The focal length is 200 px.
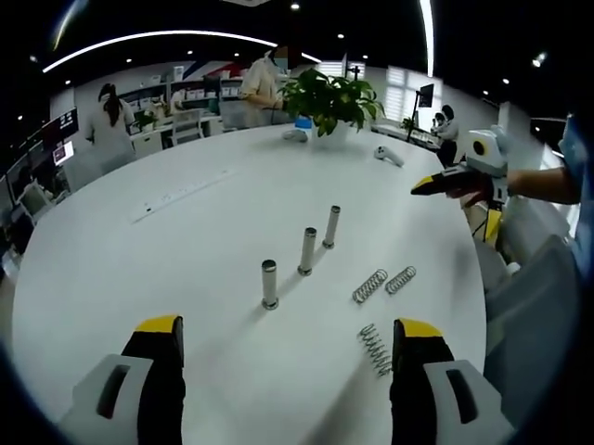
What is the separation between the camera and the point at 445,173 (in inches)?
9.47

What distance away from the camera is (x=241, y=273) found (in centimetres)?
21.3

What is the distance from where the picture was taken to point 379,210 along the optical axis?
346 mm

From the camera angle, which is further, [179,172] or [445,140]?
[445,140]

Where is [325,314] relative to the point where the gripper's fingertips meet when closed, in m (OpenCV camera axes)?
(0.029, 0.023, 0.061)

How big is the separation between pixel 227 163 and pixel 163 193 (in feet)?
0.709

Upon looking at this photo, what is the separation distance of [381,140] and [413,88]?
4297 millimetres

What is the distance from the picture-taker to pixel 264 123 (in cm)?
127.1

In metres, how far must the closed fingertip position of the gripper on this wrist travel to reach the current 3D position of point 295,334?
0.056

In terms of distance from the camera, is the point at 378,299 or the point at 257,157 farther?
the point at 257,157

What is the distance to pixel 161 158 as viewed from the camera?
624 millimetres

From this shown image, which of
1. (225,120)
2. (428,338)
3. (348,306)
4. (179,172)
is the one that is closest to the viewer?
(428,338)

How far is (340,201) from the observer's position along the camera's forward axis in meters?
0.363

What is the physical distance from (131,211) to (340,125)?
695mm

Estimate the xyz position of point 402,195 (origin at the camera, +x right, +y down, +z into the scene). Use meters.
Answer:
(0.269, -0.087, 0.418)

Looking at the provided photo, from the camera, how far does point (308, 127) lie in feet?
3.917

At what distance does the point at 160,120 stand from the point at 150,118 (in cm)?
19.1

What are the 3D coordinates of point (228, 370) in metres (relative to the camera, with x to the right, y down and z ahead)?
(-0.052, 0.115, 0.126)

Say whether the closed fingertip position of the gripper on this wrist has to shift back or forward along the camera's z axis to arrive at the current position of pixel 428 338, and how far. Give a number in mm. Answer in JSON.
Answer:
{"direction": "back", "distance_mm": 44}

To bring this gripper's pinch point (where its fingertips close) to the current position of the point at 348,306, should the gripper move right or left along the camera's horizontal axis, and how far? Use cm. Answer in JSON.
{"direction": "right", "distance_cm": 5.4}

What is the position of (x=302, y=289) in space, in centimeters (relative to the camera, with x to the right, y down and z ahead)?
(1.1, 6.2, 20.1)

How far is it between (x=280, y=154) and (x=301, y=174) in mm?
200

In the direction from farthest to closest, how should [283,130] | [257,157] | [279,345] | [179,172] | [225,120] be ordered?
[225,120] > [283,130] > [257,157] > [179,172] > [279,345]

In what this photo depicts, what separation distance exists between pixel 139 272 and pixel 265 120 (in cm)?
136.0

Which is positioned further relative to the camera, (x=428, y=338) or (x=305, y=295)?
(x=305, y=295)

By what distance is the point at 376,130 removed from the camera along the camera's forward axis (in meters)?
2.832

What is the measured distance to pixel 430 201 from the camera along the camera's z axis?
1.337ft
